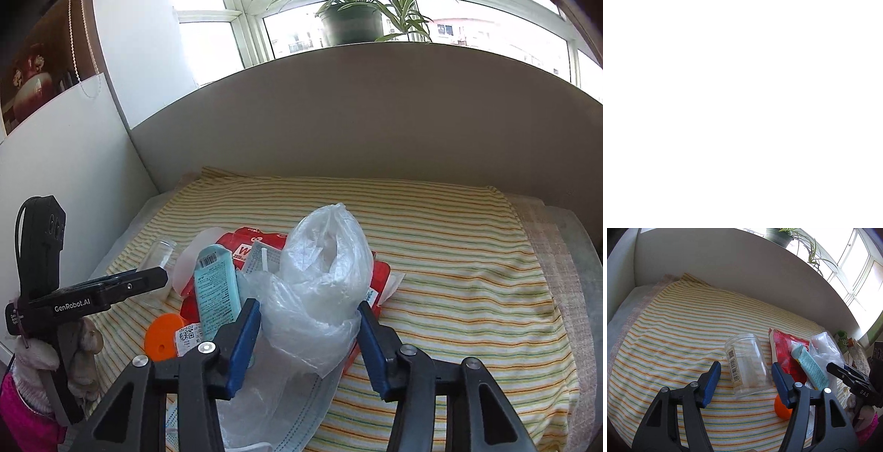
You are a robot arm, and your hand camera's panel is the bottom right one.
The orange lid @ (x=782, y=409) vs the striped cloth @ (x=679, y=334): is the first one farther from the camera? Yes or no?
no
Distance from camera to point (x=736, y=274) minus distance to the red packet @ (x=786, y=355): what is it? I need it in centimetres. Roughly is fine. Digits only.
10
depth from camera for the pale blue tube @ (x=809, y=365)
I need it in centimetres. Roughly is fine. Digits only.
14
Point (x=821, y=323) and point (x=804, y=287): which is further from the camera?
point (x=821, y=323)
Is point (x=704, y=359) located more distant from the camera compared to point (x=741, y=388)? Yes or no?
yes
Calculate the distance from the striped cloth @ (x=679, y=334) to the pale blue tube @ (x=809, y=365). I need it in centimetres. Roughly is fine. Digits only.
20
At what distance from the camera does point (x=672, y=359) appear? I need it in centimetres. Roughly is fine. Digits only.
11
